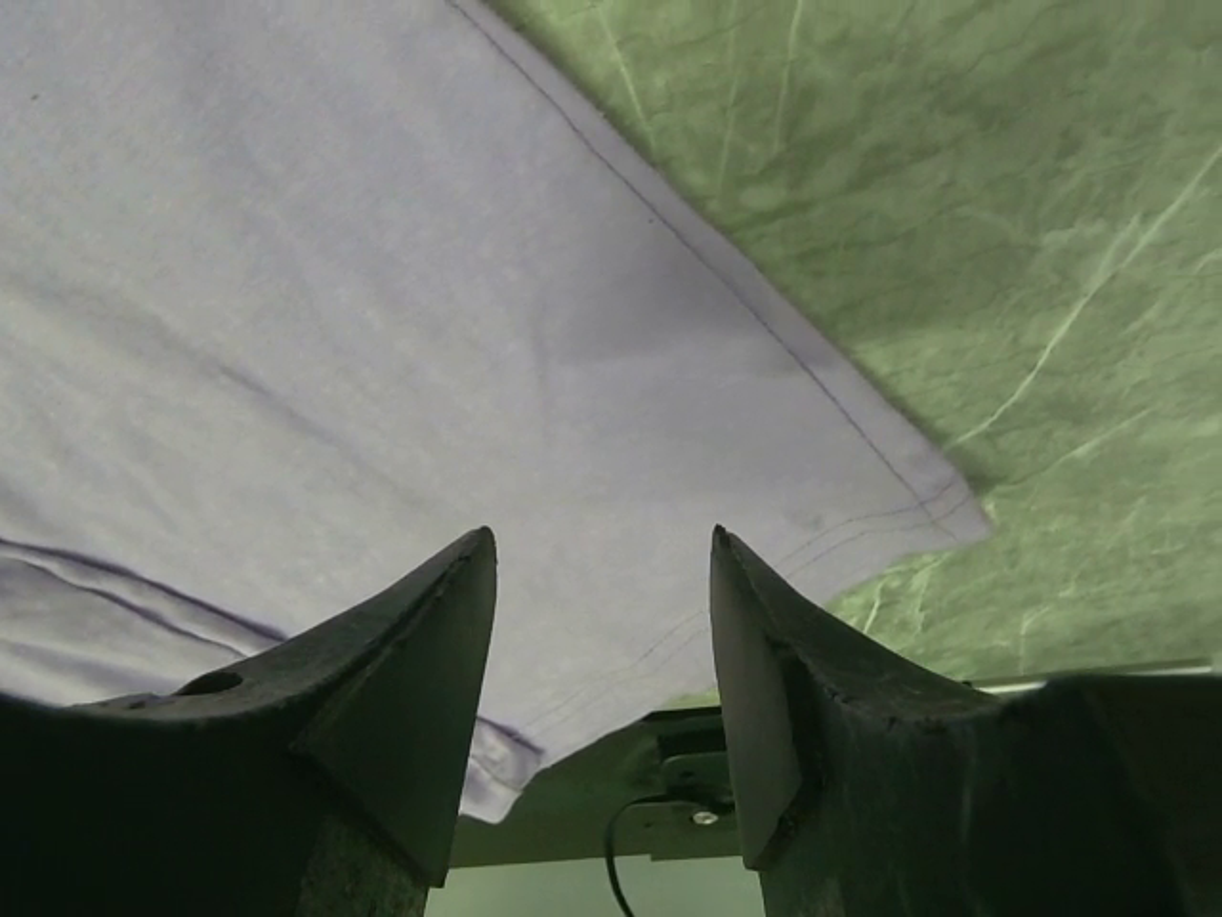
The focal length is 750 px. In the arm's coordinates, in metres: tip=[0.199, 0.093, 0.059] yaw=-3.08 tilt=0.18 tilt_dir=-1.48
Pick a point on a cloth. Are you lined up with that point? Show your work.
Cloth: at (354, 300)
Going straight down, the gripper lands at: (607, 396)
Gap right in the image ≈ -0.057 m
Gap up in the image ≈ 0.028 m
Image right, in the arm's axes = (cos(yaw), sin(yaw)) = (cos(-3.08), sin(-3.08)) = (-0.998, -0.062)
Image up, in the arm's axes = (-sin(yaw), cos(yaw)) = (0.062, -0.998)
Move = gap right * image right + gap up * image up = -0.057 * (-0.998, -0.062) + 0.028 * (0.062, -0.998) = (0.059, -0.024) m
New position = tip + move = (0.199, 0.093) + (0.059, -0.024) = (0.258, 0.069) m
Distance to move = sqrt(0.059^2 + (-0.024)^2) = 0.064 m
Lined up (within 0.02 m)? 0.064 >= 0.02, so no
